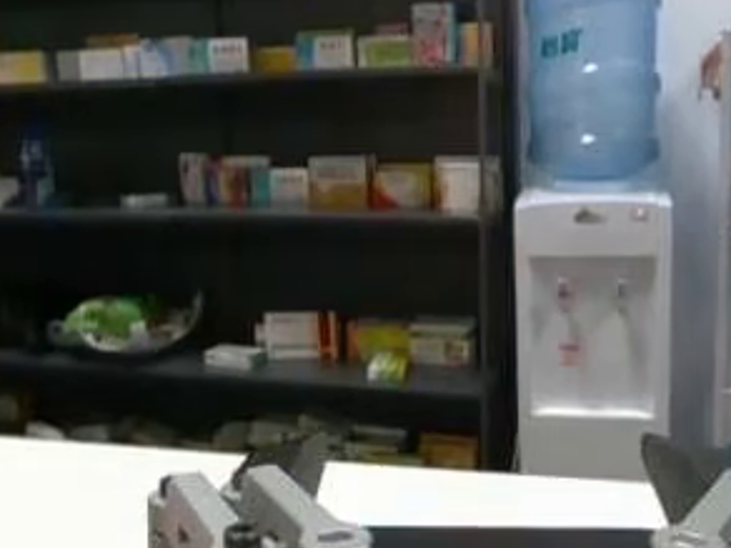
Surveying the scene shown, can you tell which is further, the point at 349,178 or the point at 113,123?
the point at 113,123

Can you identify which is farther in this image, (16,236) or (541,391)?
(16,236)

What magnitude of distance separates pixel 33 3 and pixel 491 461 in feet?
5.510

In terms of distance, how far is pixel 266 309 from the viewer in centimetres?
220.6

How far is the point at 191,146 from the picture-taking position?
7.199 feet

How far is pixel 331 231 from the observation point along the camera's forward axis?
2.088 m

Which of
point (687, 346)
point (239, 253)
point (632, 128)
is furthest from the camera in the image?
point (239, 253)

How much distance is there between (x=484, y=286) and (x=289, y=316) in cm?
57.6

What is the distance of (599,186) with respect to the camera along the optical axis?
1.583 meters

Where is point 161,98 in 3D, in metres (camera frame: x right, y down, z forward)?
(-0.525, -0.458, 2.188)

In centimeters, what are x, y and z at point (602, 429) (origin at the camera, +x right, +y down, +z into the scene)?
(47.5, 31.0, 160.4)

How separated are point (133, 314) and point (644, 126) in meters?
1.281

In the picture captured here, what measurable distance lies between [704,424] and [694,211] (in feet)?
1.711

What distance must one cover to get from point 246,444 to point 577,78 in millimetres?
1257

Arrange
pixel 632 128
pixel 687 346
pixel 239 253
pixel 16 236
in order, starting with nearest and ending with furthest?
pixel 632 128 < pixel 687 346 < pixel 239 253 < pixel 16 236

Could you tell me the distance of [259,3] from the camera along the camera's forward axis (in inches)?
79.91

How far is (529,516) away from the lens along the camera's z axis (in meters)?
0.608

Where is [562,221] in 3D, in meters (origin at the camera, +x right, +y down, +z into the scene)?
(0.374, -0.100, 1.523)

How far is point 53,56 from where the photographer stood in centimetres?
212.9

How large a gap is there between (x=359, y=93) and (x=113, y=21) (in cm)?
69.1

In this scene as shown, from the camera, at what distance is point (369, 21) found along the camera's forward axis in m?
1.946

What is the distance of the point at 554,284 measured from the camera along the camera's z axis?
1.571 meters
